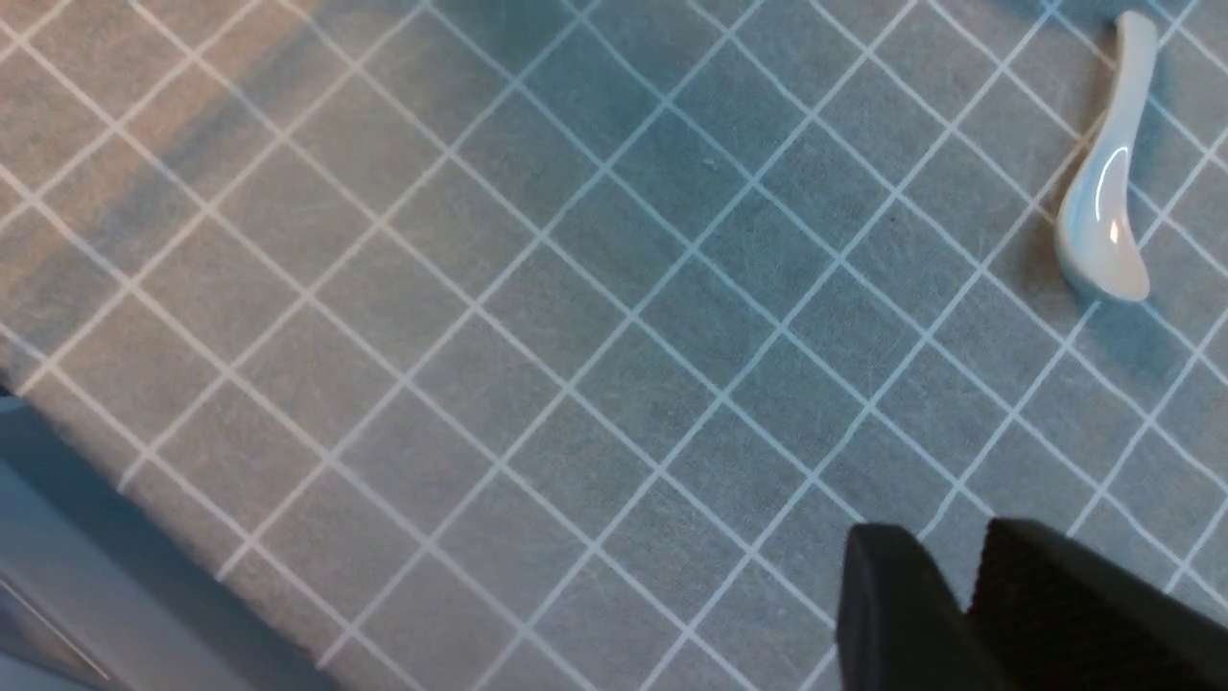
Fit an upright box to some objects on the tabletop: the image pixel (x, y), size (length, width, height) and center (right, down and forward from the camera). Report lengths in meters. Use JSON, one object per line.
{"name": "white spoon", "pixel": [1097, 249], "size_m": [0.138, 0.035, 0.026], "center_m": [0.211, -0.084, 0.366]}

